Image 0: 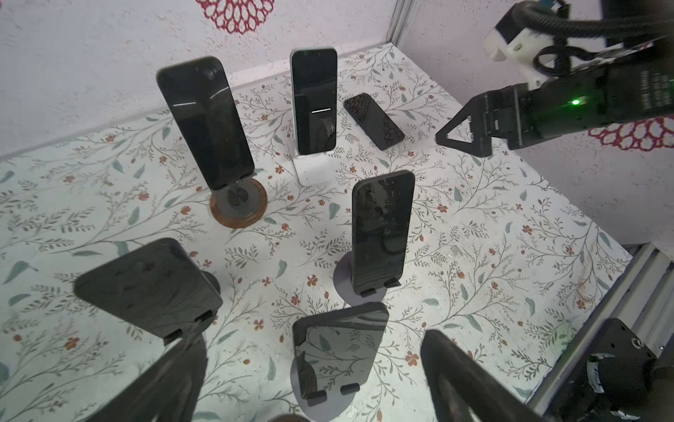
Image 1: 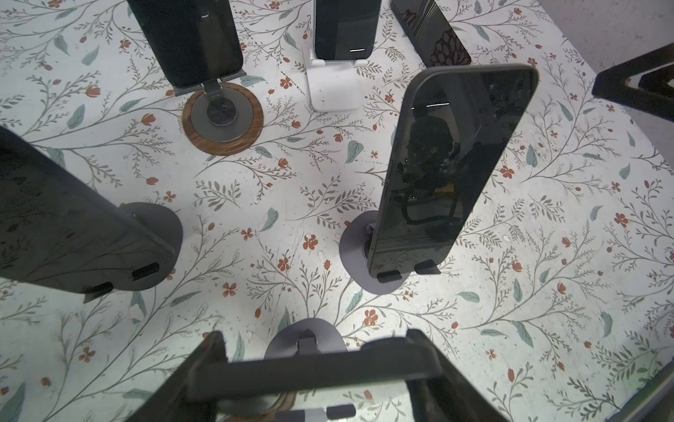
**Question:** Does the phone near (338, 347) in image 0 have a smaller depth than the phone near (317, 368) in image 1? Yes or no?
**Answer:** No.

